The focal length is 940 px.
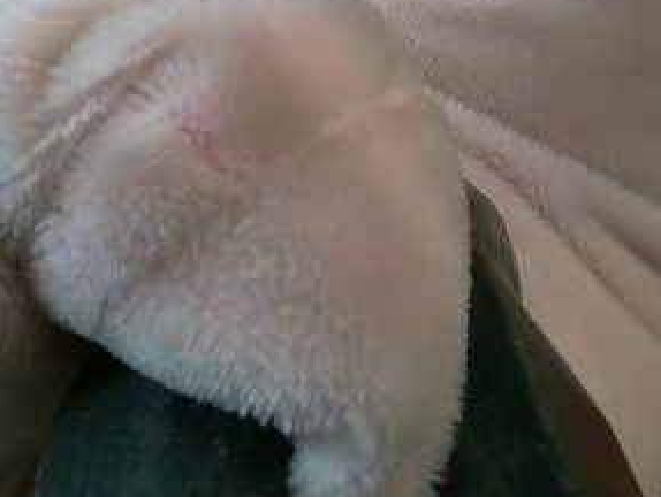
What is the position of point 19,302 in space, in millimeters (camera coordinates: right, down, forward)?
(-20, 4, 60)

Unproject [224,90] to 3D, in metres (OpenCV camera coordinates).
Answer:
(-0.007, -0.010, 0.057)

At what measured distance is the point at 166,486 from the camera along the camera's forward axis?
5.6 centimetres

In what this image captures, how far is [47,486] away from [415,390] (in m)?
0.023

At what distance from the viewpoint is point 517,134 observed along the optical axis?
0.373ft

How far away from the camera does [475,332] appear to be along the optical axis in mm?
65

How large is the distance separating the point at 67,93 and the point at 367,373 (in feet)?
0.082

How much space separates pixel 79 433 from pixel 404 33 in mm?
64

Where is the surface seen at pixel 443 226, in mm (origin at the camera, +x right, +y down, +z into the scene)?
(7, -2, 63)

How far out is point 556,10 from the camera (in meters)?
0.111

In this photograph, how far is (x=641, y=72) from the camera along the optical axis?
0.118 meters

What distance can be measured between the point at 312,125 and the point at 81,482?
0.086 ft

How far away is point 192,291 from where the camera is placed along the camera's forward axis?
0.056 m

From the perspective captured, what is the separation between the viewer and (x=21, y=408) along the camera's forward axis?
0.067m

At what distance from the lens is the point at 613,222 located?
0.391ft

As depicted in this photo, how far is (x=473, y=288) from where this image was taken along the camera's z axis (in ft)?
0.223

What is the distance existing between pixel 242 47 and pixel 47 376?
2.7 cm
